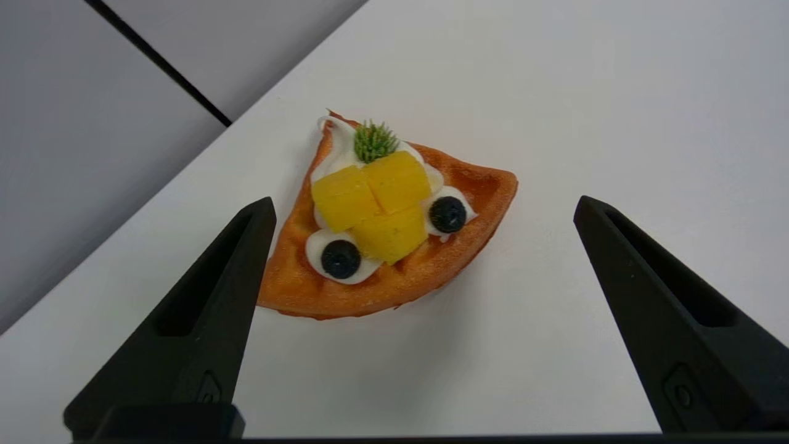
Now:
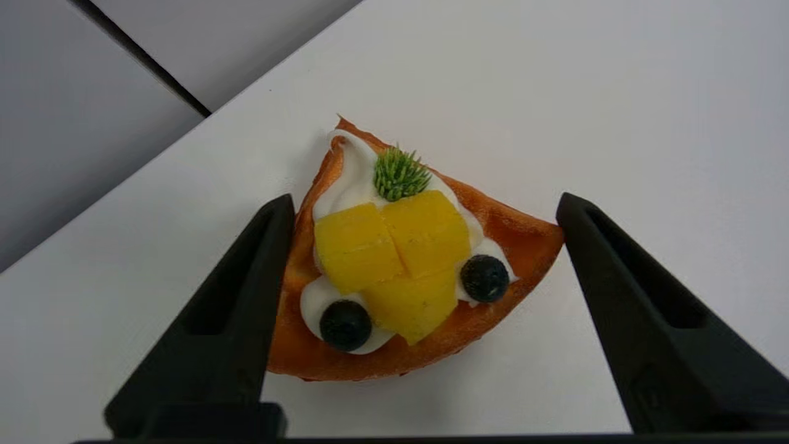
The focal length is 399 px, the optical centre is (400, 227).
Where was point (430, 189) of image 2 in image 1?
[399, 150]
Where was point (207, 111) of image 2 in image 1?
[228, 121]
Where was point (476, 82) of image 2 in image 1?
[446, 73]
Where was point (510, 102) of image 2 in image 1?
[476, 85]
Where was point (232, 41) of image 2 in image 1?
[244, 62]
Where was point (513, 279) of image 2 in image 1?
[471, 214]
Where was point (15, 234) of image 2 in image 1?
[90, 231]
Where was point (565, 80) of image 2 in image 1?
[522, 62]
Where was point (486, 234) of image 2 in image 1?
[448, 183]
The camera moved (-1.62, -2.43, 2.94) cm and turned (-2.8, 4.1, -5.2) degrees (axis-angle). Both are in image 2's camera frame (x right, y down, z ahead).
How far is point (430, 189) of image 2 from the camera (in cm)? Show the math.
In image 1: (399, 150)
Lens distortion: small
With the camera's turn undone = (399, 150) rotated by (2.8, -4.1, 5.2) degrees = (378, 128)
Disparity in y = 128 - 189 = -61 px
Pixels from centre = 128 - 227 = -99 px
Depth = (focal length × move down - pixels from centre × move ahead) / disparity = (399 × (-2.43) - (-99) × 2.94) / (-61) = (-969.57 - (-291.06)) / (-61) = -678.51 / (-61) = 11.1 cm
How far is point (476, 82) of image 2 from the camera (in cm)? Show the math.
In image 1: (446, 73)
Lens distortion: small
With the camera's turn undone = (446, 73) rotated by (2.8, -4.1, 5.2) degrees = (433, 55)
Disparity in x = 433 - 476 = -43 px
Pixels from centre = 433 - 400 = 33 px
Depth = (focal length × move right - pixels from centre × move ahead) / disparity = (399 × (-1.62) - 33 × 2.94) / (-43) = (-646.38 - 97.02) / (-43) = -743.4 / (-43) = 17.3 cm
